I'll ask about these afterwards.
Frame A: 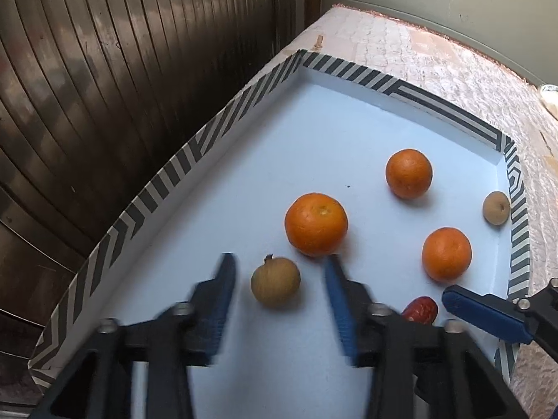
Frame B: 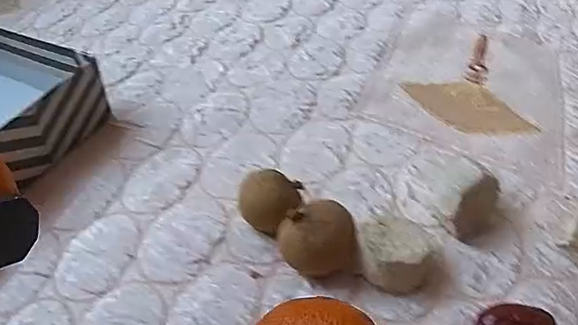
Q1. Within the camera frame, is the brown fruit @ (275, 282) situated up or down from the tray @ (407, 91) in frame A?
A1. down

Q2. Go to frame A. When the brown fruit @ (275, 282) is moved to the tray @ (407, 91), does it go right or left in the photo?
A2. right

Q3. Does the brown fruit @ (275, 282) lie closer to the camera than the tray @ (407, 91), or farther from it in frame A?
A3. closer

